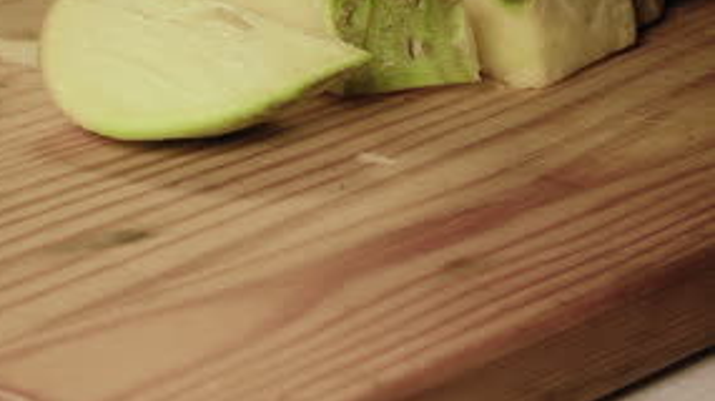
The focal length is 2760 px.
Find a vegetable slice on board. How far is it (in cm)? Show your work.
Pixel: (176, 63)
Edges: (43, 56), (362, 63)
Apparent span = √((362 − 43)² + (63 − 56)²) = 319 px
Real span ≈ 6.5 cm
Depth = focal length × real span ÷ apparent span = 2760 × 6.5 ÷ 319 = 56.2 cm
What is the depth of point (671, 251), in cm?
52.1
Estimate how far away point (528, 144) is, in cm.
56.6
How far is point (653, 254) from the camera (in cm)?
52.1
